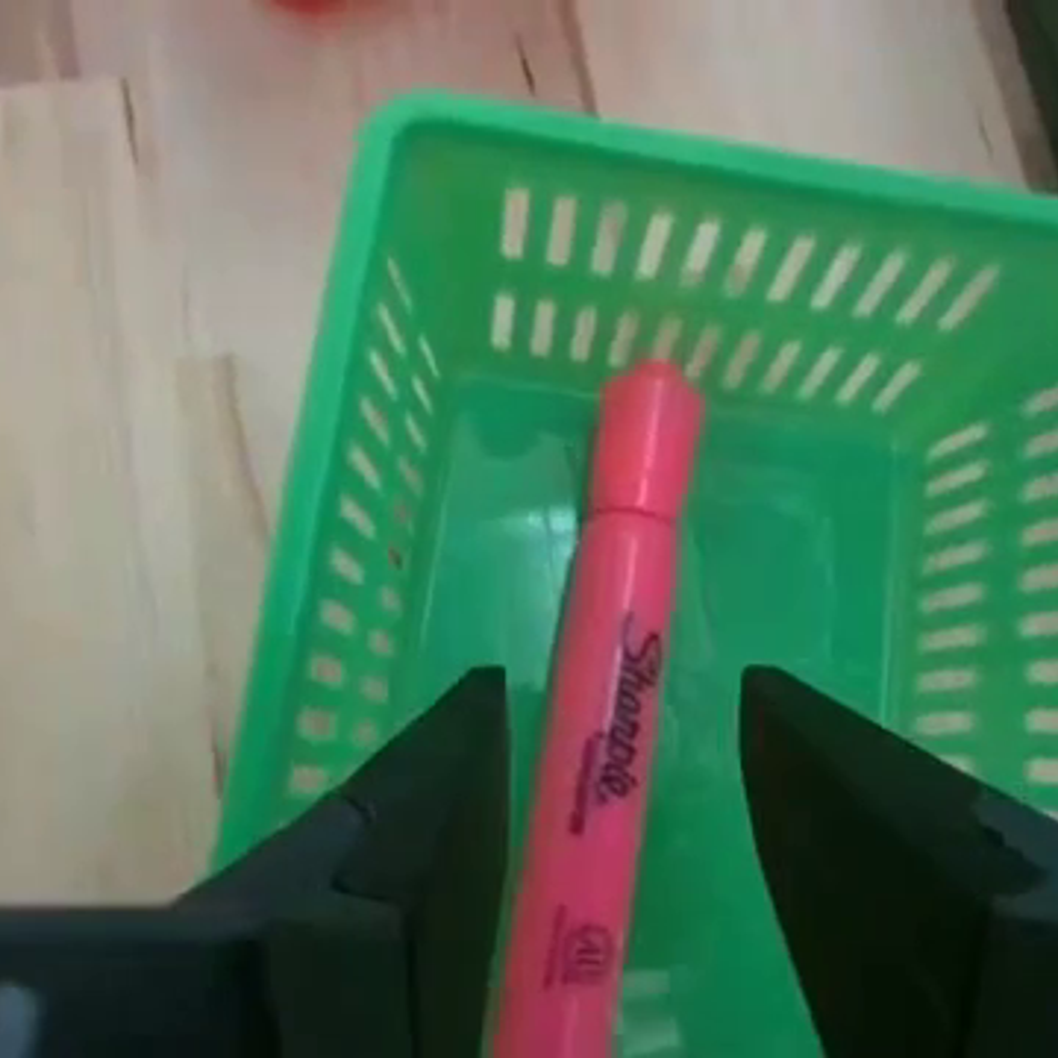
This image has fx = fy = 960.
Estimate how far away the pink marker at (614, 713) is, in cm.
15.5
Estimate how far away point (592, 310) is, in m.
0.156
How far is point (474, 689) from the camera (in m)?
0.100
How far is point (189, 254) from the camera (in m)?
0.181
